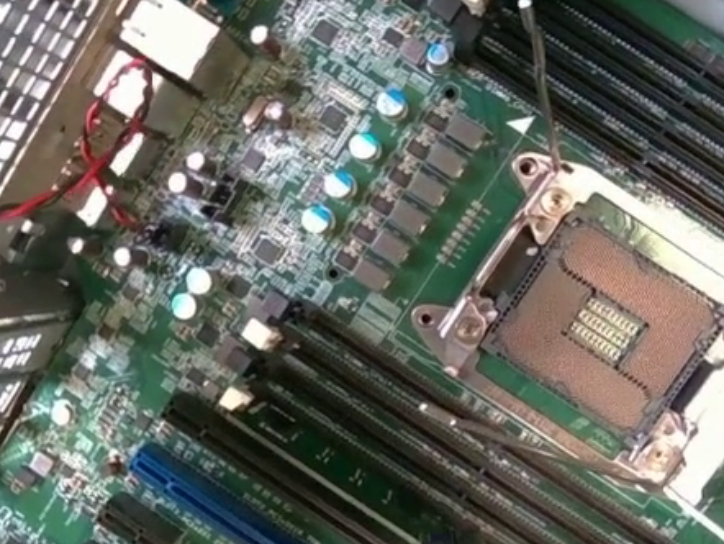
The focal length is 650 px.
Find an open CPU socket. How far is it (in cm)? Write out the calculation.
Location: (606, 331)
Endpoints: (541, 435), (685, 218)
Size in the image = sqrt((685 - 541)^2 + (435 - 218)^2) = 260 px
Real size: about 8.0 cm
Depth = focal length * real size / size in the image = 650 * 8.0 / 260 = 20.0 cm
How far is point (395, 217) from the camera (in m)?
0.198
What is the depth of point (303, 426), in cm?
19.7
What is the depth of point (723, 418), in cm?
18.9
